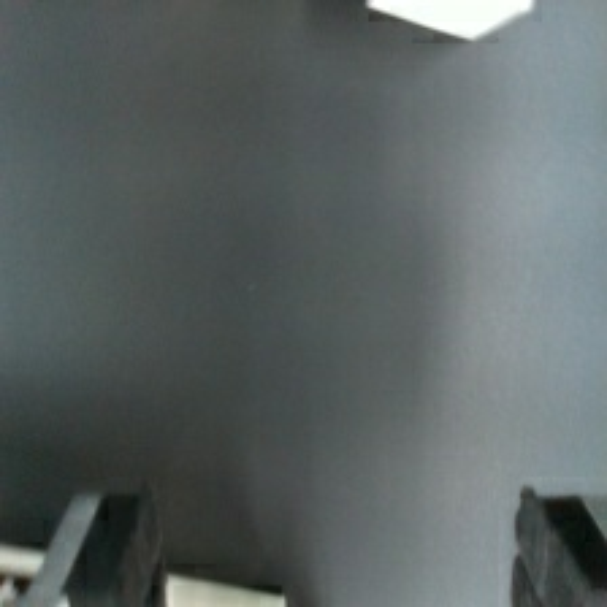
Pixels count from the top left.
[request] Estimate how far from the lens the spot at pixel <69, 147> is.
[reply] 0.121 m
[request] Depth estimate for the spot at pixel <548, 112>, please.
[reply] 0.125 m
[request] Determine the distance from the spot at pixel <548, 112> to the spot at pixel <117, 199>.
[reply] 0.126 m
[request] What's the straight distance from the spot at pixel <69, 147> over to the spot at pixel <155, 150>?
[reply] 0.024 m
[request] Tell me the distance from the viewpoint to the spot at pixel <93, 226>.
[reply] 0.124 m
[request] Find the depth of the spot at pixel <391, 163>.
[reply] 0.125 m
